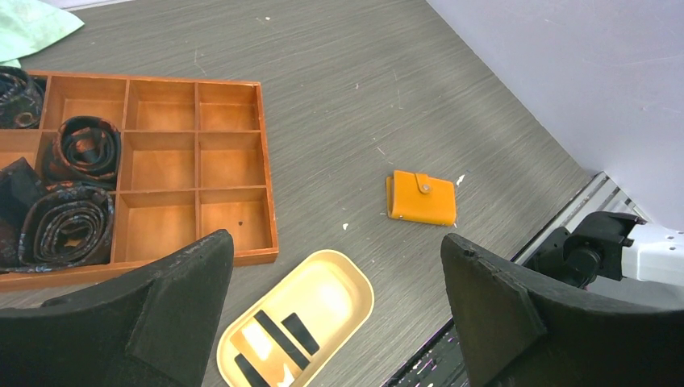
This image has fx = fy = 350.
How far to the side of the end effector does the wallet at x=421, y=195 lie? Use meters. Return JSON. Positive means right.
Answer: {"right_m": 0.126}
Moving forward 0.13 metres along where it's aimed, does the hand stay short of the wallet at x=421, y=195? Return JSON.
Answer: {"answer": true}
